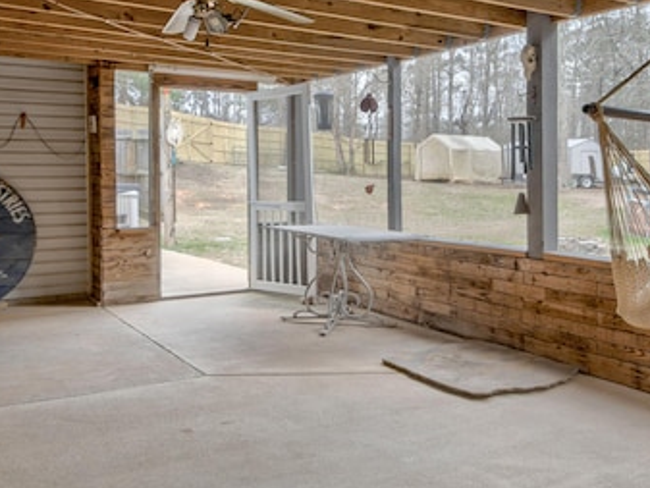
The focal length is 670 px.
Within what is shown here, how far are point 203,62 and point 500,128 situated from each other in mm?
2896

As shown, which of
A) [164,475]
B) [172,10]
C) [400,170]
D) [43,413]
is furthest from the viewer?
[400,170]

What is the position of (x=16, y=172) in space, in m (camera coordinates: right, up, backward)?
(-2.84, 0.67, -6.30)

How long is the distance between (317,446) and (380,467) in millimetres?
350

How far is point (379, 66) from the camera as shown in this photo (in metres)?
6.02

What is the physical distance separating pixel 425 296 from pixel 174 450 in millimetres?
2884

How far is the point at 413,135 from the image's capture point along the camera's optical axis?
5.87m

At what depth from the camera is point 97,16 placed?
161 inches

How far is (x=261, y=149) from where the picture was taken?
7.02 m

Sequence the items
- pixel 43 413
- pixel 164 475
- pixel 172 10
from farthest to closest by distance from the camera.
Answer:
pixel 172 10, pixel 43 413, pixel 164 475

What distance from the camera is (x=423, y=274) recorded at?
18.0ft

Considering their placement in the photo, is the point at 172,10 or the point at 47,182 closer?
the point at 172,10

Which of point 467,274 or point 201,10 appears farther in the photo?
point 467,274

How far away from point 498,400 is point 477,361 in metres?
0.68

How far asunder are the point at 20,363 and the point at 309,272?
122 inches

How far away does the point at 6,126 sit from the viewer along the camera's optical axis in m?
6.24

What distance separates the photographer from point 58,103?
6.43m

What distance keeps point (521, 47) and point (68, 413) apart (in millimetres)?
3868

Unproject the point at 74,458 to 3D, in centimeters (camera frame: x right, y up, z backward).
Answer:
(-107, -91, -300)

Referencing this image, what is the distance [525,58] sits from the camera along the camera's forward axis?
443 cm

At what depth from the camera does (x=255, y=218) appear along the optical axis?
709 cm

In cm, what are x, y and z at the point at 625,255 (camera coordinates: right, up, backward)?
(126, -5, -278)
